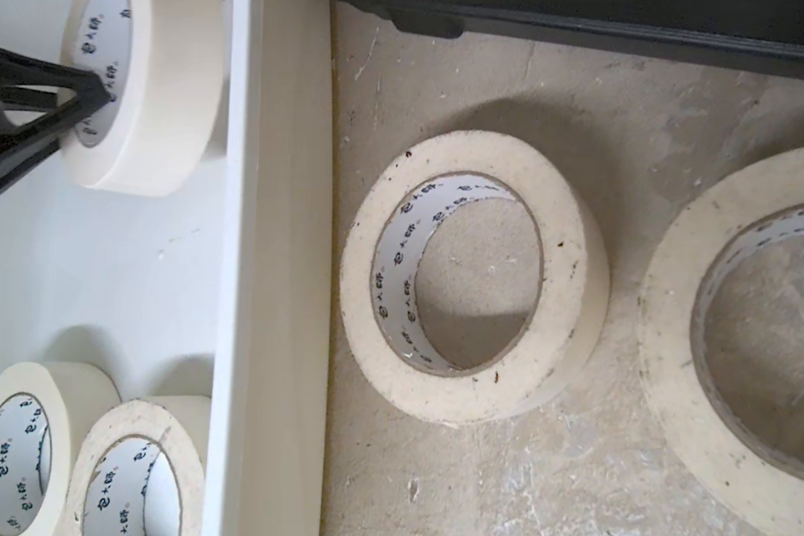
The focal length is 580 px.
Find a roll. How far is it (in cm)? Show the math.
Pixel: (462, 169)
Endpoints: (435, 137), (507, 415)
Span in pixels = sqrt((507 - 435)**2 + (415 - 137)**2) = 287 px
Actual span ~ 11.4 cm
Distance from the camera = focal length * actual span / span in pixels = 580 * 11.4 / 287 = 23.0 cm
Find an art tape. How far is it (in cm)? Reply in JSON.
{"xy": [146, 15], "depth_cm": 27.1}
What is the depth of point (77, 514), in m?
0.324
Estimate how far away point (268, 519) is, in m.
0.236
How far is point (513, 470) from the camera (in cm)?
25.3
